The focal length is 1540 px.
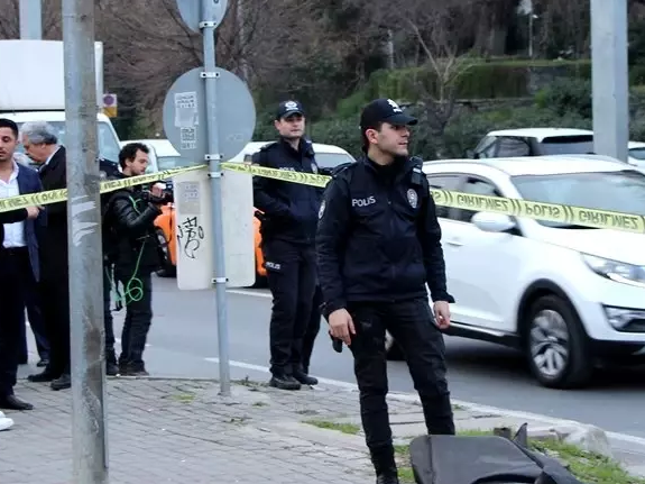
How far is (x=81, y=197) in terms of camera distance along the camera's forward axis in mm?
5931

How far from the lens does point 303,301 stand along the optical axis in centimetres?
1100

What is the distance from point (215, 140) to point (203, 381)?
1.98m

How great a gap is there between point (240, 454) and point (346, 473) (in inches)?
31.5

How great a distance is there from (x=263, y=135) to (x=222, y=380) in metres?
36.7

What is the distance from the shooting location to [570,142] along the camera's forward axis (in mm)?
26595

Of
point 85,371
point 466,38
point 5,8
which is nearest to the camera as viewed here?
point 85,371

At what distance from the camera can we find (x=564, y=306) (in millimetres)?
11693

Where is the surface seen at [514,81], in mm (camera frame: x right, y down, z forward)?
(6974, -5832, 55943)

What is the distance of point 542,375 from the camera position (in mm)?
11975

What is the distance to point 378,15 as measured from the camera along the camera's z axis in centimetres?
5105

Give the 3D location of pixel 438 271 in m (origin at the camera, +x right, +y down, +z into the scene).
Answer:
(0.54, 0.14, 7.22)

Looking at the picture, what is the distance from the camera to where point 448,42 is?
53.5 m

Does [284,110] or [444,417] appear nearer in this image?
[444,417]

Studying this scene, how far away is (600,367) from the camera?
12878 mm

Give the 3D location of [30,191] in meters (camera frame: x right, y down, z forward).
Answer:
(-1.99, -0.35, 10.59)

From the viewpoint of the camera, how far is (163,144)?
88.2 feet

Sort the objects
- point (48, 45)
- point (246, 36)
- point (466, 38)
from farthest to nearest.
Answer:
1. point (466, 38)
2. point (246, 36)
3. point (48, 45)

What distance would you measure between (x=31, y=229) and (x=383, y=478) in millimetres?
4689

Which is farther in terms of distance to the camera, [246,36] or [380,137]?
[246,36]

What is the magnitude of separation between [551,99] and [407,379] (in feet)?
124

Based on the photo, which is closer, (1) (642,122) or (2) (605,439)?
(2) (605,439)

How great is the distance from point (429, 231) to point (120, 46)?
37.3 meters
